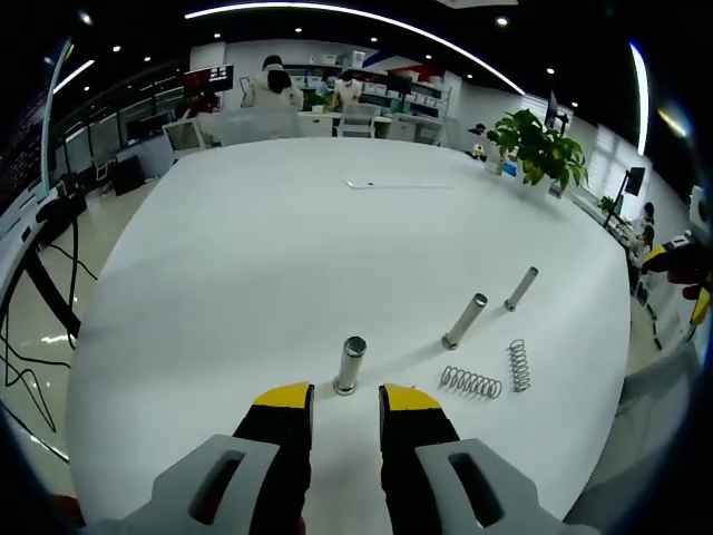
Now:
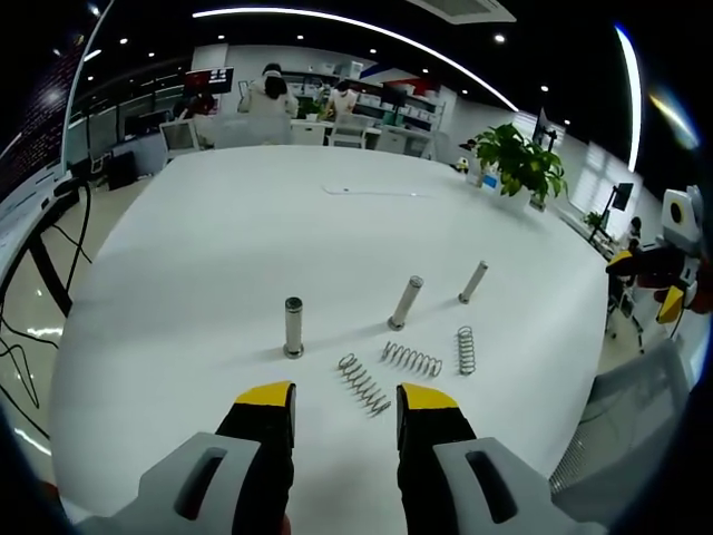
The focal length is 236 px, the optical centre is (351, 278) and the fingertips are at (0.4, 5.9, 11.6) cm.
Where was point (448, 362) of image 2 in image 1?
[504, 381]
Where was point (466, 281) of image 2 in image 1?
[512, 287]
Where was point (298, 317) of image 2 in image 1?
[358, 360]
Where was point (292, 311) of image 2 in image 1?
[353, 354]
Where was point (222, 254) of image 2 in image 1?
[240, 266]
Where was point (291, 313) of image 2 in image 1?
[351, 356]
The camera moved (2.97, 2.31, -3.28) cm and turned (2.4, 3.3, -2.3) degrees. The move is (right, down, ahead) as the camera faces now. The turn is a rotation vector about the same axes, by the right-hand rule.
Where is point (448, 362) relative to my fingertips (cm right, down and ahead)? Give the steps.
Match in image 1: (504, 381)
Lens distortion: too large to triangulate
Depth ≈ 19.8 cm
Right of the camera ≈ 9.1 cm
Down from the camera ≈ 7.9 cm
From the fingertips = (right, down, depth) − fingertips = (9.1, 7.9, 19.8) − (0.4, 5.9, 11.6) = (8.7, 2.0, 8.2) cm
Is that point where the fingertips would close? no
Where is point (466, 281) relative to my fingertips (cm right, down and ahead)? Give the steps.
Match in image 1: (512, 287)
Lens distortion: too large to triangulate
Depth ≈ 30.5 cm
Right of the camera ≈ 16.2 cm
Down from the camera ≈ 0.4 cm
From the fingertips = (right, down, depth) − fingertips = (16.2, 0.4, 30.5) − (0.4, 5.9, 11.6) = (15.8, -5.5, 18.9) cm
Is that point where the fingertips would close? no
